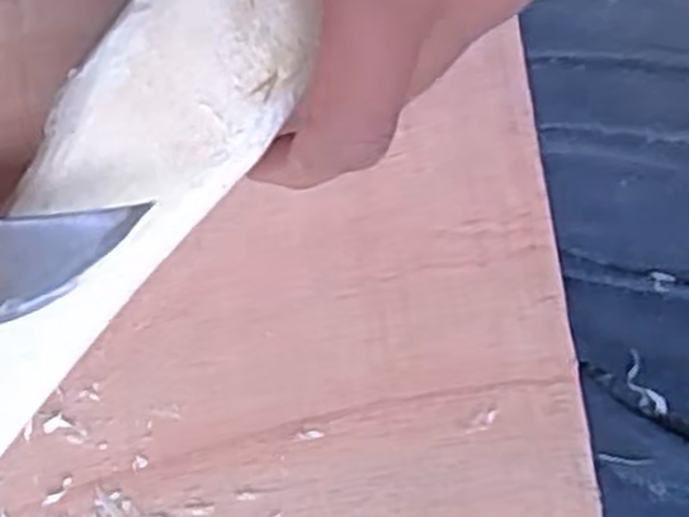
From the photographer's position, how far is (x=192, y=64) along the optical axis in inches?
8.72

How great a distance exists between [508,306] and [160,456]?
98 mm

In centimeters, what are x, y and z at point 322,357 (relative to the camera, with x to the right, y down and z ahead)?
(-0.7, 2.6, 25.6)

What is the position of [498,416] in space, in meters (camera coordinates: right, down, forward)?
(0.036, 0.041, 0.256)

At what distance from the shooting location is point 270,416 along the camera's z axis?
252 mm

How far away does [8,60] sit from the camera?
0.879ft

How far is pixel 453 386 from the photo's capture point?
0.255m

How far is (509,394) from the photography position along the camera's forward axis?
257 mm

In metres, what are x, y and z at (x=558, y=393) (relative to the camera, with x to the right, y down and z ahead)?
(0.051, 0.035, 0.258)

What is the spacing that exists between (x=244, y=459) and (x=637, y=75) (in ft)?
0.539

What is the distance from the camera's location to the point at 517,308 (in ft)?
0.860

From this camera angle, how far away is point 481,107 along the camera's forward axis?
275 millimetres

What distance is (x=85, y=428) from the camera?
0.245 meters

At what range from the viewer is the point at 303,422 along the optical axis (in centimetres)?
25.2
